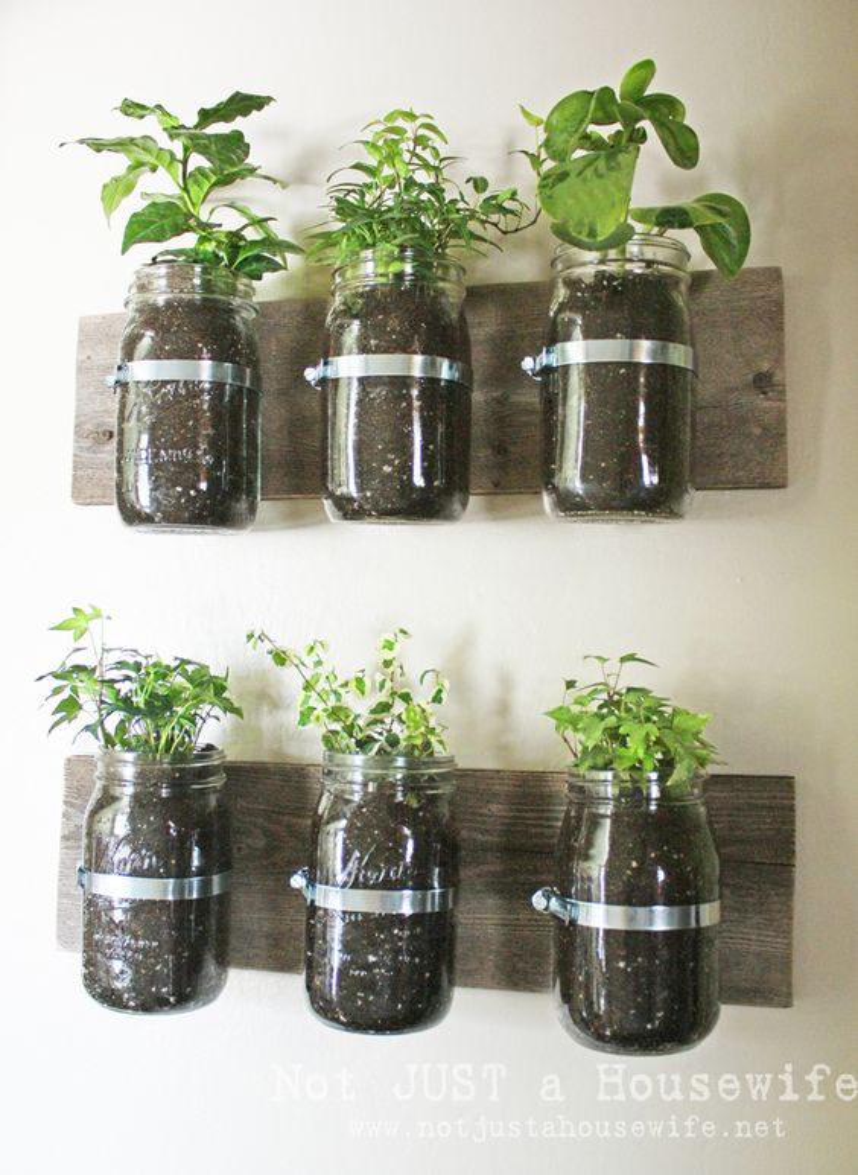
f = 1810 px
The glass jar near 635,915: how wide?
About 10.8 centimeters.

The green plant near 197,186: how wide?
About 14.5 centimeters.

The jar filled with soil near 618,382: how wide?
About 9.9 centimeters.

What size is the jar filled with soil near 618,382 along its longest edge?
Around 17.1 centimeters, longest side.

